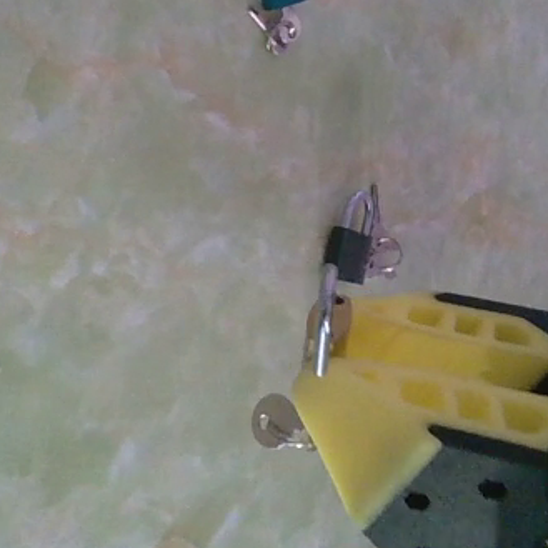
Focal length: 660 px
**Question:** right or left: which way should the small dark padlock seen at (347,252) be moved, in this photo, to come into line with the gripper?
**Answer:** left

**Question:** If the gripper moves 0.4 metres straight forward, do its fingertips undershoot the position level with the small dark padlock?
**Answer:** no

